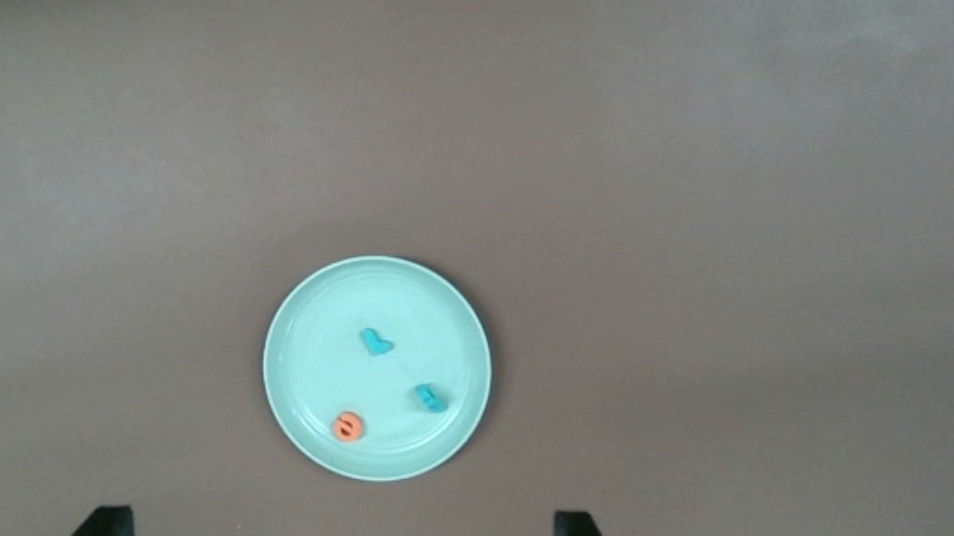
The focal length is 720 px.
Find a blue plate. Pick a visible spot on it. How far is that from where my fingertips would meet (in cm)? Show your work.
Where the fingertips would meet: at (350, 527), depth: about 16.4 cm
Blue plate: at (379, 342), depth: about 63.7 cm
Ahead = object depth - fingertip depth = 63.7 - 16.4 = 47.3 cm
Right of the fingertips: about -0.6 cm
Down from the fingertips: about 0.7 cm
Total distance = sqrt(ahead^2 + right^2 + down^2) = sqrt(47.3^2 + (-0.6)^2 + 0.7^2) = 47.3 cm
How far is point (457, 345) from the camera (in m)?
0.631
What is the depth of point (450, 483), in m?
0.649
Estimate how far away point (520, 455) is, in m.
0.640
